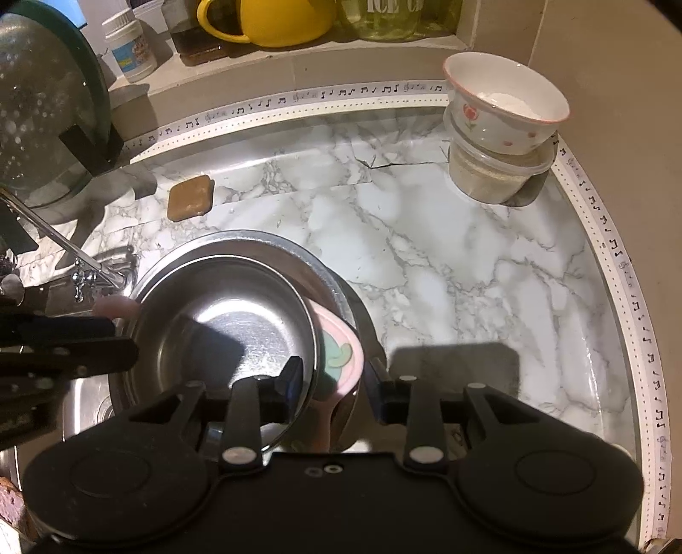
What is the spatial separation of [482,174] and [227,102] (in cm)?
26.2

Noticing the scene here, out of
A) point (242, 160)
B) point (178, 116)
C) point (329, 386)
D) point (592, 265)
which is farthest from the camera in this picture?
point (242, 160)

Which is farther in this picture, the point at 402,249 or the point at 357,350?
the point at 402,249

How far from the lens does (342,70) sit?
0.840 feet

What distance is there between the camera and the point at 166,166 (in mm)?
316

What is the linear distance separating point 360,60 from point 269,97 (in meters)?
0.099

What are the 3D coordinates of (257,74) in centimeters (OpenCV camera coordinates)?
(-7.3, -20.7, 24.8)

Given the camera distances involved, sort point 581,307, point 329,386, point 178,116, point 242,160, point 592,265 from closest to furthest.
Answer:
1. point 329,386
2. point 592,265
3. point 581,307
4. point 178,116
5. point 242,160

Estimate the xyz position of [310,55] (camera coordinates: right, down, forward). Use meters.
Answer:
(-0.022, -0.219, 0.237)

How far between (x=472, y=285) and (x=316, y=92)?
9.49 inches

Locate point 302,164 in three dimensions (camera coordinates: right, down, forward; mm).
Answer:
(-34, -137, 328)

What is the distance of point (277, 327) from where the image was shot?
7.61 inches

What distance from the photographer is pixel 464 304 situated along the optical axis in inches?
9.99

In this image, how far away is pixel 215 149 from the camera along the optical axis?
1.020ft

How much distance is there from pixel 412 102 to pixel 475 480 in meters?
0.338

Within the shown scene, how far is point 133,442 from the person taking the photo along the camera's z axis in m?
0.053

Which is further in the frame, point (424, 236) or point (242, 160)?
point (242, 160)

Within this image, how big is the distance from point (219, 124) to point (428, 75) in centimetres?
22.5

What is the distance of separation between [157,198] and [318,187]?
198 mm

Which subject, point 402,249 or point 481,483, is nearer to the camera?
point 481,483

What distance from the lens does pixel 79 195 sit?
312 millimetres

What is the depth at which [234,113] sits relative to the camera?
0.284 m

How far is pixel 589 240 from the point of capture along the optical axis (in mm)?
211
